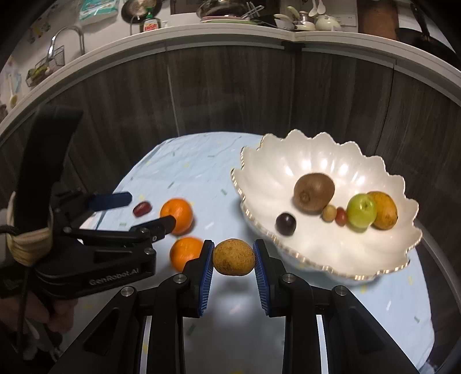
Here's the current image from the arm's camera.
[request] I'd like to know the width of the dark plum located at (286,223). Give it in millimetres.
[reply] 26 mm
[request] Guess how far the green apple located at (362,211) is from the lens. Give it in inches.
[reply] 7.4 in
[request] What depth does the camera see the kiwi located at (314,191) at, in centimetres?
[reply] 21.4 cm
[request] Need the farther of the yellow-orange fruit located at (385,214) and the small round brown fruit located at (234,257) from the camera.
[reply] the yellow-orange fruit
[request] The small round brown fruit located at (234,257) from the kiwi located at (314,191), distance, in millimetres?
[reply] 161 mm
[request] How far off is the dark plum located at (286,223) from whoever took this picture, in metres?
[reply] 0.204 m
